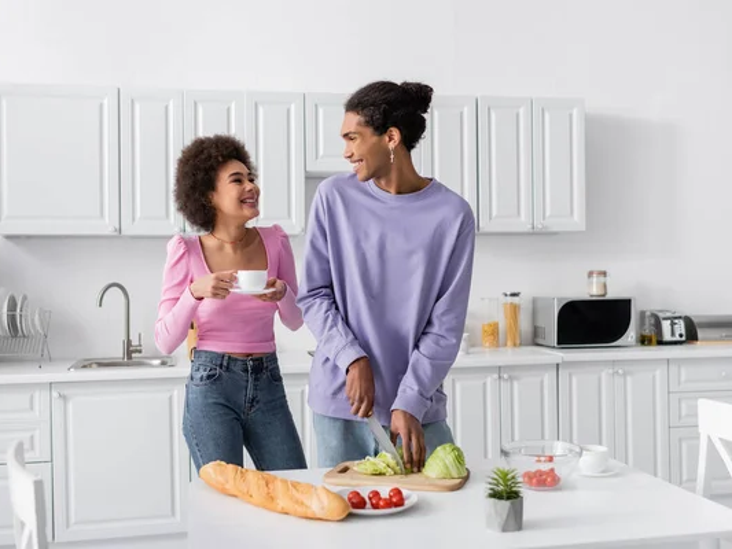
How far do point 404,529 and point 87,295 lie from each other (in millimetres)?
2858

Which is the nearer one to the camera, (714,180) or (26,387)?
(26,387)

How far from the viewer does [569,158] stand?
13.3 ft

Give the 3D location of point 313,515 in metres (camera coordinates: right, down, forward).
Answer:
(-0.09, 0.40, 1.48)

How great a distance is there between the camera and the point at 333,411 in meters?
1.95

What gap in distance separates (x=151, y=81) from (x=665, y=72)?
8.44 feet

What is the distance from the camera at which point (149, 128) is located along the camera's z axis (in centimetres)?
367

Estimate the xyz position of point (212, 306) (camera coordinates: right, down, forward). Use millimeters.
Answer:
(-383, 80, 2206)

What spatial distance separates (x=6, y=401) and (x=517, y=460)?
2.30m

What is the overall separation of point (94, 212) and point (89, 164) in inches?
7.7

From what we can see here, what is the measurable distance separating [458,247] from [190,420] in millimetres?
778

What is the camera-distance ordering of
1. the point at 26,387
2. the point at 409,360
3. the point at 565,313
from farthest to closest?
the point at 565,313 → the point at 26,387 → the point at 409,360

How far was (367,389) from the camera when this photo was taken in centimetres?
184

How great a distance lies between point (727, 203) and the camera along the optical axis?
4.62 meters

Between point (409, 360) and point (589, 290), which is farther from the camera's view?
point (589, 290)

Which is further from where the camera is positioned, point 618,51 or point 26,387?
point 618,51

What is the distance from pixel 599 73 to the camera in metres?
4.47

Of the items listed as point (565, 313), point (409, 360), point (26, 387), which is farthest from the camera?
point (565, 313)

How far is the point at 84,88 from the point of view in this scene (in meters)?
3.61

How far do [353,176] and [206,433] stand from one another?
705mm

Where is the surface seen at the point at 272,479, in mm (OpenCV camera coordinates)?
(-168, 368, 1588)

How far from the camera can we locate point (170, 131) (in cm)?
369

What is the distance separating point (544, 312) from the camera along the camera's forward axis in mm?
4123
